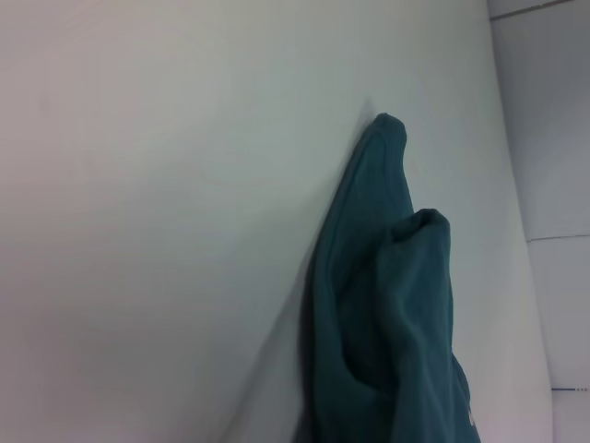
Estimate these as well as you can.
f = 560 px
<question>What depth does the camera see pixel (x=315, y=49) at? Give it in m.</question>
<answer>0.252 meters</answer>
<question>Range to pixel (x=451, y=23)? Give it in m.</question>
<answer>0.563 meters</answer>
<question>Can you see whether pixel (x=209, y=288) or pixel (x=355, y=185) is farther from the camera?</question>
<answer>Pixel (x=355, y=185)</answer>
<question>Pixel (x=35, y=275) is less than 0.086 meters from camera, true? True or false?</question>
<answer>False</answer>
